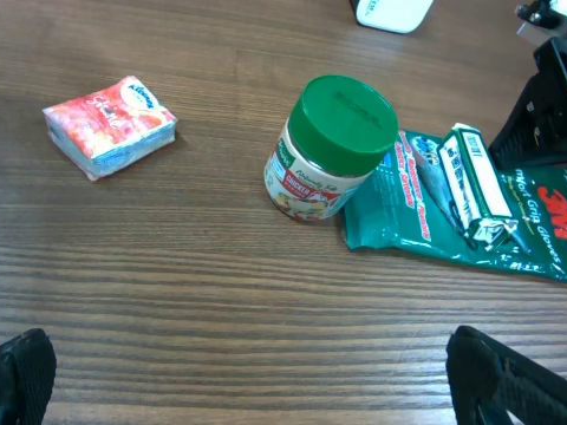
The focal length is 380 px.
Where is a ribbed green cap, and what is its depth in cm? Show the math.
Location: (341, 122)
Endpoints: (300, 98), (385, 152)
Size in pixels = √((385 − 300)² + (152 − 98)²) = 101 px
Actual size ≈ 6.0 cm
Depth = focal length × actual size / size in pixels = 380 × 6.0 / 101 = 22.6 cm
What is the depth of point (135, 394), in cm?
20.4
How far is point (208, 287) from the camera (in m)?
0.244
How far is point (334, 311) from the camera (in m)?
0.258
